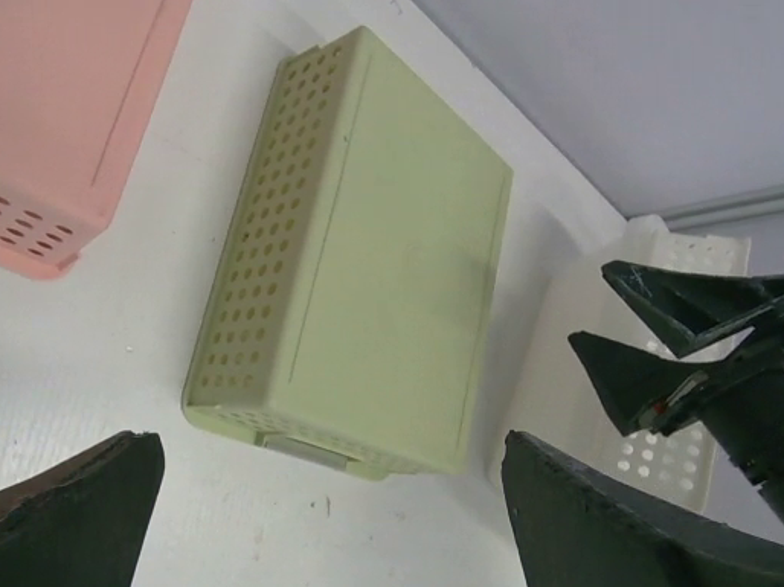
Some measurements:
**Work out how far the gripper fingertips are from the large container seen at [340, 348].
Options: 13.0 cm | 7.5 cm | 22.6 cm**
22.6 cm

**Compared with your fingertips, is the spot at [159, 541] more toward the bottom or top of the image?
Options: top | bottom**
bottom

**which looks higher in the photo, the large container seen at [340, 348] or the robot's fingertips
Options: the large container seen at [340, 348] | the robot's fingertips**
the large container seen at [340, 348]

